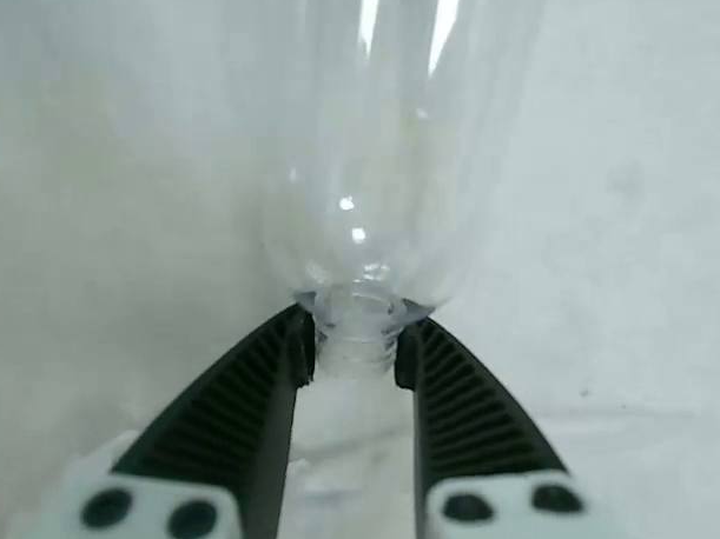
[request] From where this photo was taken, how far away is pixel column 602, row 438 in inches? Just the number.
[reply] 5.3
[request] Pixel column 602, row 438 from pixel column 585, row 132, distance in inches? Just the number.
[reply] 3.0
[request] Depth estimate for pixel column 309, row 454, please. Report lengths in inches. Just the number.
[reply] 5.5
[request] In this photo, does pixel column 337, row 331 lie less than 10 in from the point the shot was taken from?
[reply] Yes.
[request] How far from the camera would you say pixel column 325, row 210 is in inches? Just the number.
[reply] 5.1
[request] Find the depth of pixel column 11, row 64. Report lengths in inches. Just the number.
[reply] 4.6
